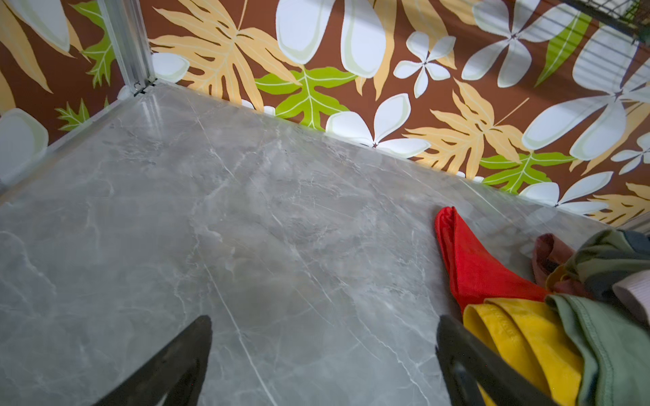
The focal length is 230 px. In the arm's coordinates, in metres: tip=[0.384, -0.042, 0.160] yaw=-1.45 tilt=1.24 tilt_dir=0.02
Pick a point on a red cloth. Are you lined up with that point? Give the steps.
Red cloth: at (481, 279)
Spot straight below the gripper: (273, 385)
Offset right in the picture ≈ 0.240 m
Offset up in the picture ≈ 0.100 m
Picture right, in the arm's axes = (cos(yaw), sin(yaw)) = (cos(-1.45), sin(-1.45)) = (0.121, -0.993)
Picture up, in the arm's axes = (-sin(yaw), cos(yaw)) = (0.993, 0.121)
Move = offset right * picture right + offset up * picture up = 0.240 * (0.121, -0.993) + 0.100 * (0.993, 0.121) = (0.128, -0.226) m
New position = tip + move = (0.384, -0.042) + (0.128, -0.226) = (0.512, -0.268) m
Length of the move = sqrt(0.128^2 + (-0.226)^2) = 0.260 m
Lined up (within 0.02 m)? 0.260 >= 0.02, so no
